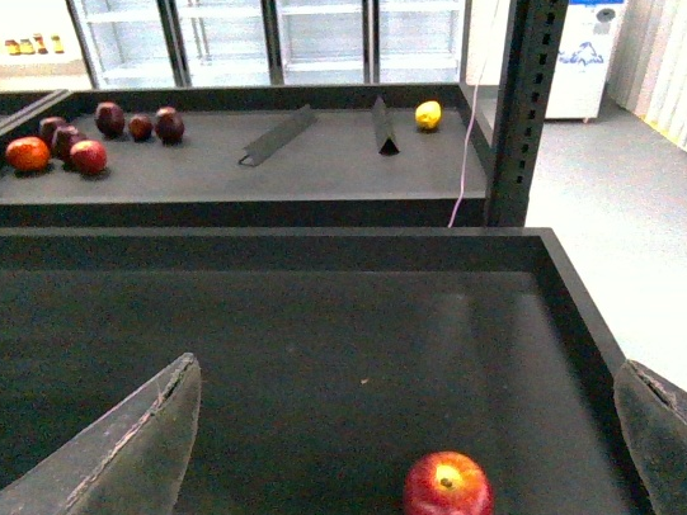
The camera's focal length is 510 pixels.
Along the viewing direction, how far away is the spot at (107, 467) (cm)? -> 7.0 cm
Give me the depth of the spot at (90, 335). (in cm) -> 72.5 cm
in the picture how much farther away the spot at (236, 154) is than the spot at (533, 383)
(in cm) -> 66.0 cm
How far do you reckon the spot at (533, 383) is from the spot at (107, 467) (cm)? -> 62.2 cm
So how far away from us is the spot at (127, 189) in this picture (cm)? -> 112.1 cm
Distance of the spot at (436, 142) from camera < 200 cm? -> Yes
